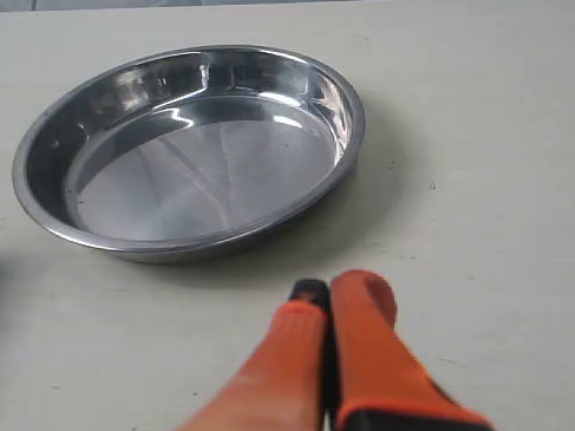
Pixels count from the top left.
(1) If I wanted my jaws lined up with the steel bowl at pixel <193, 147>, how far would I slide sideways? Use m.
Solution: 0.102 meters to the left.
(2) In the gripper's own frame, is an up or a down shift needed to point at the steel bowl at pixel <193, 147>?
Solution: Down.
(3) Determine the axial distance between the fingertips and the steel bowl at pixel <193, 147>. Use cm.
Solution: 32.1 centimeters.
